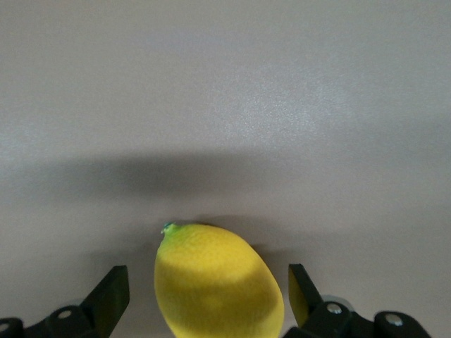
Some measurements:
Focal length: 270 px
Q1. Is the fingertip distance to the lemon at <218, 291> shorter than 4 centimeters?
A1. yep

